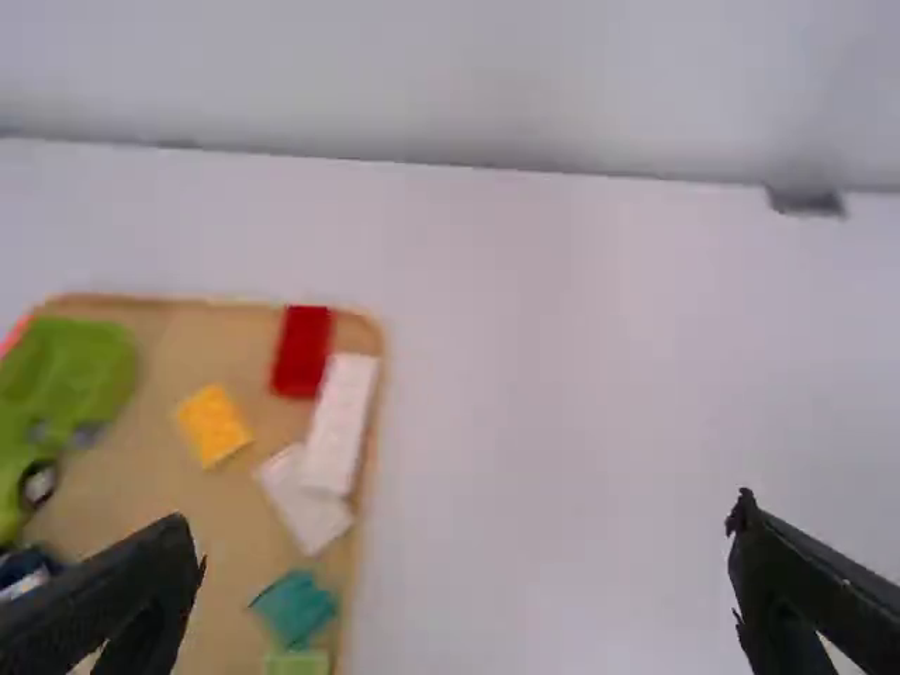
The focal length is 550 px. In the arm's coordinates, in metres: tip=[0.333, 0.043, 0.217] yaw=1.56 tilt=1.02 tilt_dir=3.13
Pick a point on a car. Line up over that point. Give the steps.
Car: pixel (71, 369)
Where the gripper would land: (462, 644)
Error right in the image ≈ -0.261 m
Error up in the image ≈ 0.159 m
Image right, in the arm's axes = (cos(yaw), sin(yaw)) = (cos(1.56), sin(1.56)) = (0.011, 1.000)
Image up, in the arm's axes = (-sin(yaw), cos(yaw)) = (-1.000, 0.011)
Move = error right × image right + error up × image up = -0.261 × (0.011, 1.000) + 0.159 × (-1.000, 0.011) = (-0.162, -0.259) m
New position = tip + move = (0.333, 0.043) + (-0.162, -0.259) = (0.171, -0.216) m
Distance to move = √((-0.162)² + (-0.259)²) = 0.305 m
Lined up to begin with (within 0.02 m)? 0.305 ≥ 0.02, so no
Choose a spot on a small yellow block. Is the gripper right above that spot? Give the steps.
Small yellow block: pixel (207, 415)
Where the gripper would land: (462, 644)
Error right in the image ≈ -0.162 m
Error up in the image ≈ 0.127 m
Image right, in the arm's axes = (cos(yaw), sin(yaw)) = (cos(1.56), sin(1.56)) = (0.011, 1.000)
Image up, in the arm's axes = (-sin(yaw), cos(yaw)) = (-1.000, 0.011)
Move = error right × image right + error up × image up = -0.162 × (0.011, 1.000) + 0.127 × (-1.000, 0.011) = (-0.129, -0.161) m
New position = tip + move = (0.333, 0.043) + (-0.129, -0.161) = (0.204, -0.118) m
Distance to move = √((-0.129)² + (-0.161)²) = 0.206 m
Lined up (within 0.02 m)? 0.206 ≥ 0.02, so no
